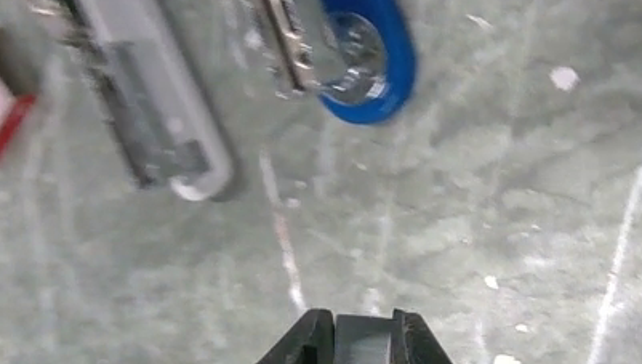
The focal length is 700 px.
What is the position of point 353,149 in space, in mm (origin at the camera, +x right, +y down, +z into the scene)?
(12, -11, 241)

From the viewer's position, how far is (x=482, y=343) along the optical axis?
0.23m

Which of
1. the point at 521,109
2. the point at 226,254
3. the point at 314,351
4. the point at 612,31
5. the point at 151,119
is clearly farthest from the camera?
the point at 226,254

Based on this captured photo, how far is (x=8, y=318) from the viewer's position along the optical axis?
424 millimetres

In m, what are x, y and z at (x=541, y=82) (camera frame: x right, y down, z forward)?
(0.063, -0.028, 0.195)

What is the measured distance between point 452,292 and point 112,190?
17.3cm

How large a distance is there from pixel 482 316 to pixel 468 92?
7.4 centimetres

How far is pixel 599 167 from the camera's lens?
0.19 meters

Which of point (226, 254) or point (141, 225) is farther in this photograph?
point (141, 225)

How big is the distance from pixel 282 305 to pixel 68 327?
6.39 inches

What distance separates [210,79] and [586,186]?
14.7 cm

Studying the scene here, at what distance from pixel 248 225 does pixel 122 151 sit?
55 millimetres

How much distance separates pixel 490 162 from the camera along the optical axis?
0.21 m

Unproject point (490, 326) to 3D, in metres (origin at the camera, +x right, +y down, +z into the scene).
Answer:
(0.057, 0.048, 0.224)

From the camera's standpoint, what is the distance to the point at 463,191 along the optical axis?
218 millimetres

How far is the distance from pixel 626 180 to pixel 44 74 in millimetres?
263

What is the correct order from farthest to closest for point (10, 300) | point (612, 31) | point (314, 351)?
point (10, 300), point (612, 31), point (314, 351)

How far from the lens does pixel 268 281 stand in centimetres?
28.2

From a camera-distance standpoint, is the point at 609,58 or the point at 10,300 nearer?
the point at 609,58

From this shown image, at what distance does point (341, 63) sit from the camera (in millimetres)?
208

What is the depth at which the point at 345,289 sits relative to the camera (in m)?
0.26

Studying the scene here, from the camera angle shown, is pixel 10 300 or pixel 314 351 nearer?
pixel 314 351

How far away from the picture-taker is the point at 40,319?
40.0 centimetres
